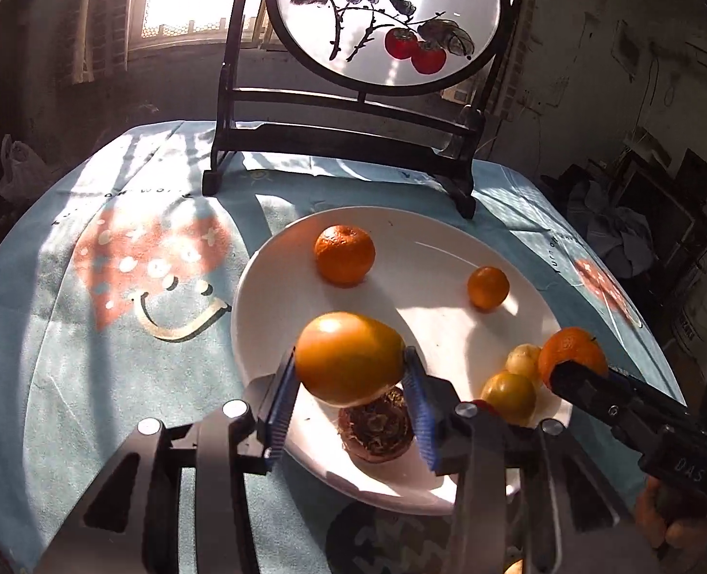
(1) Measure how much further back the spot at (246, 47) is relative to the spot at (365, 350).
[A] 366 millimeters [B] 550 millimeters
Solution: B
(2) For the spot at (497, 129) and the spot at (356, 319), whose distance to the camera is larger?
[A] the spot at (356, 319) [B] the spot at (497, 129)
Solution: B
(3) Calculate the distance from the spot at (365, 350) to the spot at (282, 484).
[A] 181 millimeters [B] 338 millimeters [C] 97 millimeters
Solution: C
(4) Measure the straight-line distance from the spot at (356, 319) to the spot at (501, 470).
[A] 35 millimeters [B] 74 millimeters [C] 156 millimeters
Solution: B
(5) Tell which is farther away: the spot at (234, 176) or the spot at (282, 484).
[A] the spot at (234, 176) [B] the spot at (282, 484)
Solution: A
